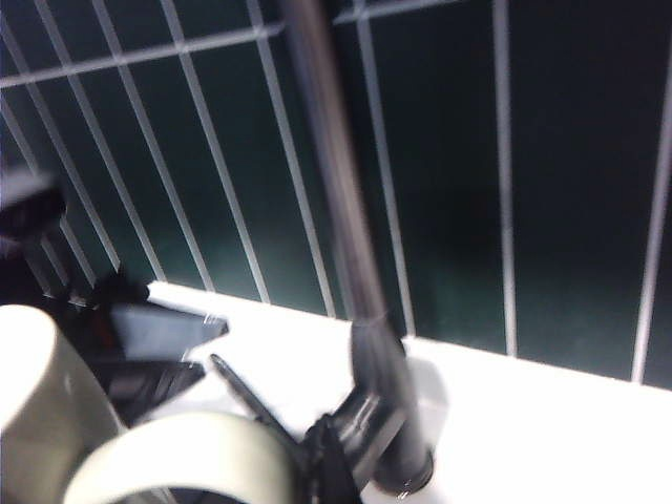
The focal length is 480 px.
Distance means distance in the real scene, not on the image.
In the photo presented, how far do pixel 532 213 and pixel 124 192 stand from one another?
0.430 metres

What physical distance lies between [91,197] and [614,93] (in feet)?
1.784

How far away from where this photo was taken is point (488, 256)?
0.322 m

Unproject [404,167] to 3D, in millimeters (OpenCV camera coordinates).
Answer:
(42, -56, 320)

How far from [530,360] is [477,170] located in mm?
150

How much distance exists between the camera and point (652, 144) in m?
0.236

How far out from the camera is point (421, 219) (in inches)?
13.20

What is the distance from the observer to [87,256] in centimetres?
65.8

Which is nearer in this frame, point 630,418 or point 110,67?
point 630,418

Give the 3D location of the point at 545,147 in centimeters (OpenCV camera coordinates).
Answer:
(11.0, -5.6, 25.9)

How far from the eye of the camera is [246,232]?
0.454m

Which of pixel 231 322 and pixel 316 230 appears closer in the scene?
pixel 316 230

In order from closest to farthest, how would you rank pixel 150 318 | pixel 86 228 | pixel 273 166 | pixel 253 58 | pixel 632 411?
pixel 150 318, pixel 632 411, pixel 253 58, pixel 273 166, pixel 86 228

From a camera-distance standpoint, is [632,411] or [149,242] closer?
[632,411]

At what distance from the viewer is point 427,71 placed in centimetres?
27.8

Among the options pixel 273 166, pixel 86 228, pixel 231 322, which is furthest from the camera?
pixel 86 228

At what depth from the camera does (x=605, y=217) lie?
0.265m

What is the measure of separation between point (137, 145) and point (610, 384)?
452 mm

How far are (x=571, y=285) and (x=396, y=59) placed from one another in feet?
0.572

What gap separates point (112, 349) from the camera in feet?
0.934

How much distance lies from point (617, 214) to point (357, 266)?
0.145m

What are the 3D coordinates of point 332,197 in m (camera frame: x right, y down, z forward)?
(-0.005, -0.028, 0.253)

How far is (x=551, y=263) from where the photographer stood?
296 mm
